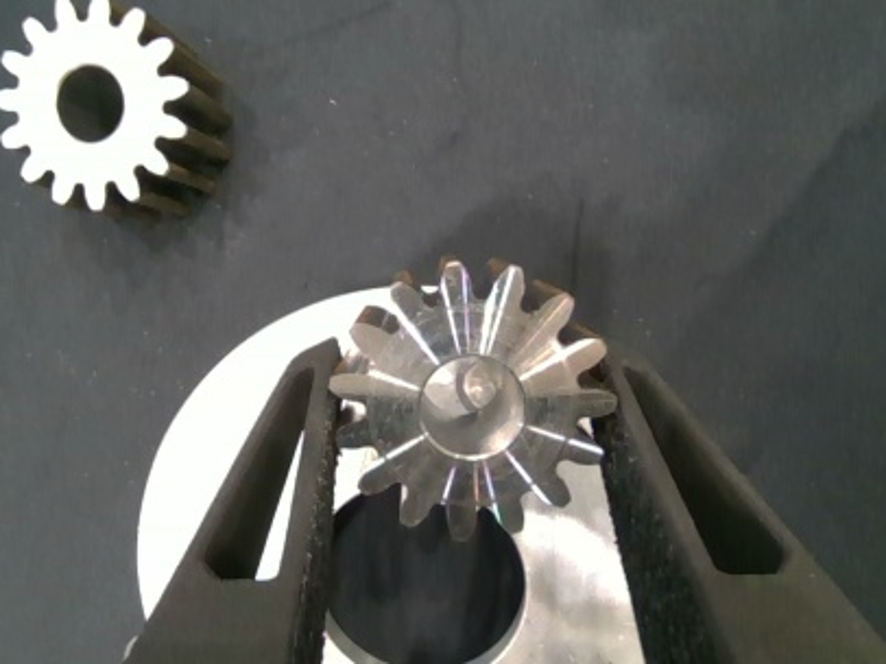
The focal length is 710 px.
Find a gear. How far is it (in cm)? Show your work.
Position in the image: (461, 370)
Edge pixels: (374, 447), (597, 340)
Span in the image = sqrt((597 - 374)^2 + (447 - 340)^2) = 247 px
Physical span ≈ 3.7 cm
Distance from the camera = focal length * physical span / span in the image = 710 * 3.7 / 247 = 10.6 cm
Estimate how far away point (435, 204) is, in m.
0.160
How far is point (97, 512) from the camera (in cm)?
18.2
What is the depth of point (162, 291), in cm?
17.2
